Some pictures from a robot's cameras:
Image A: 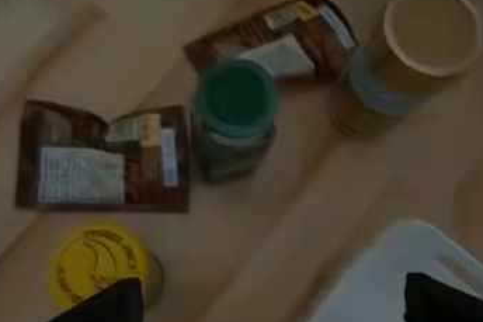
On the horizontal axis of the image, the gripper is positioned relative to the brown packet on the right.
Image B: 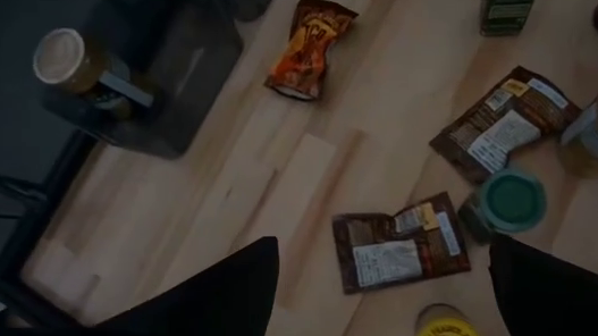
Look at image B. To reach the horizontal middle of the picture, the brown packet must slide left.
